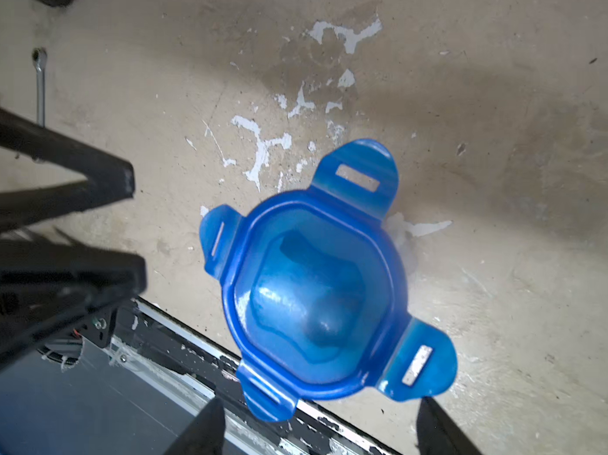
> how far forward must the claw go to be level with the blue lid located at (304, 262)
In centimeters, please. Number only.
4.5
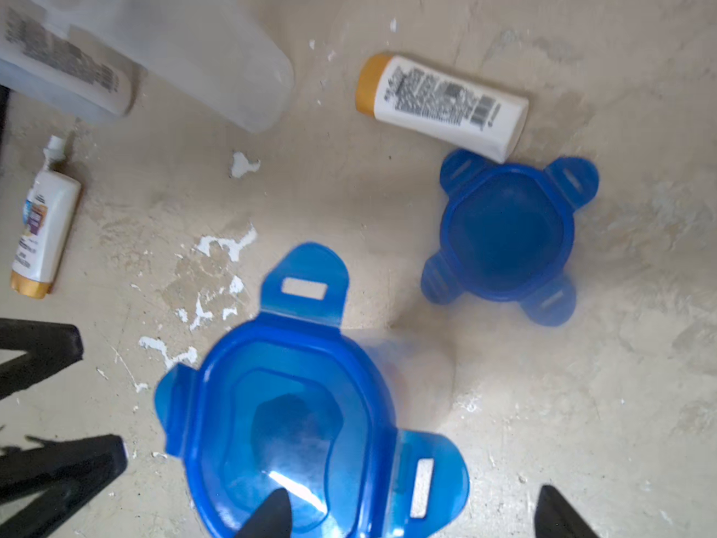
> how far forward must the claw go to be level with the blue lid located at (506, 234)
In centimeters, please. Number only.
17.4
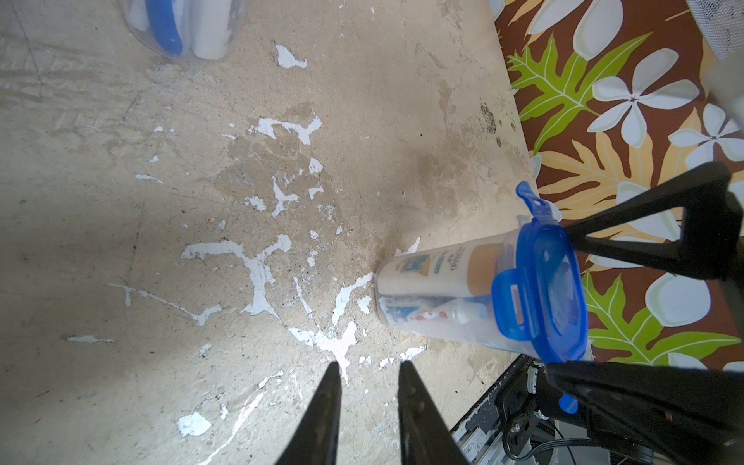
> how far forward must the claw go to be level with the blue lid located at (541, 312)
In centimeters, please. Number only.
3.9
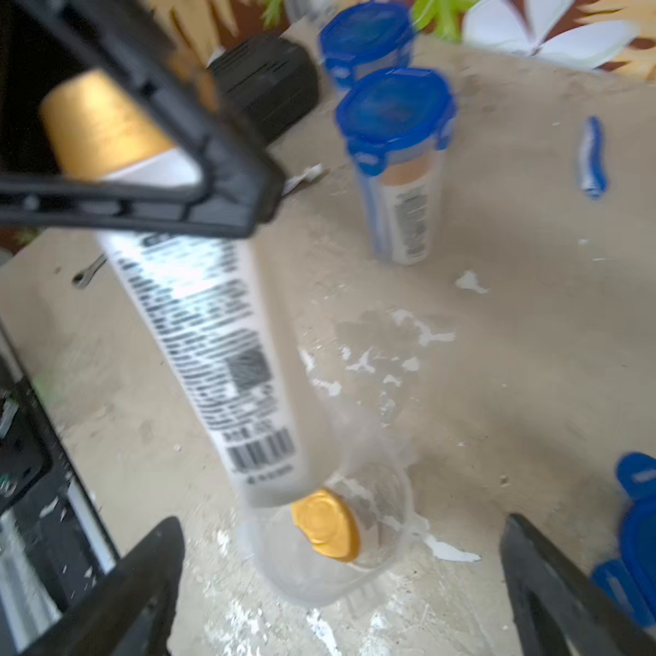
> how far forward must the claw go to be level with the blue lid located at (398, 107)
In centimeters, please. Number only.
24.7
